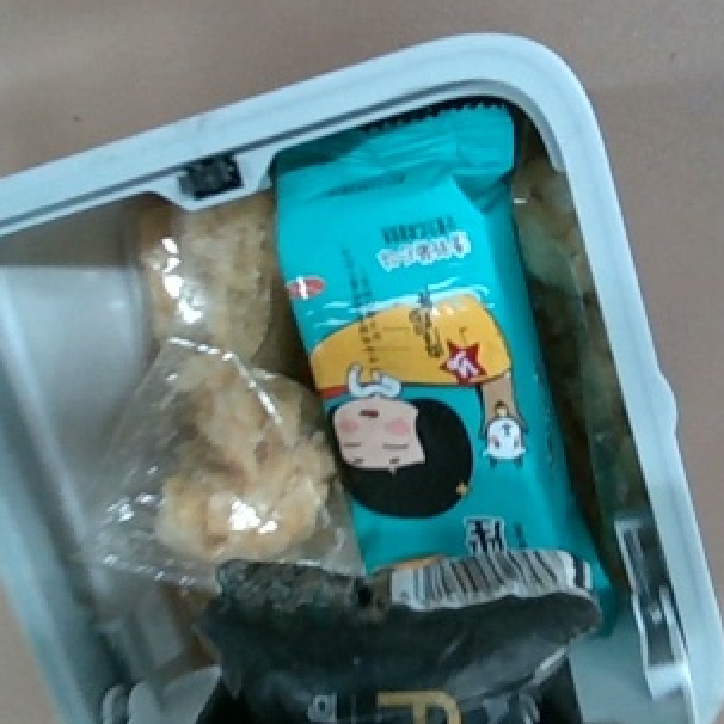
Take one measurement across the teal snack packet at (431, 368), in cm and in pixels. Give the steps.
Actual size ≈ 4.8 cm
Edge pixels: (318, 391), (538, 347)
Size in pixels = √((538 − 318)² + (391 − 347)²) = 224 px
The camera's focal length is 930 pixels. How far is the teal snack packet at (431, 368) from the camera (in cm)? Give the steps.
Distance = focal length × actual size / size in pixels = 930 × 4.8 / 224 = 19.9 cm
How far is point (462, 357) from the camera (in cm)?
18.9
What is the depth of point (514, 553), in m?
0.137
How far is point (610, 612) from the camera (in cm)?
19.1
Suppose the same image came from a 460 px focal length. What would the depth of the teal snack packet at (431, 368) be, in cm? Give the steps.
Distance = focal length × actual size / size in pixels = 460 × 4.8 / 224 = 9.9 cm
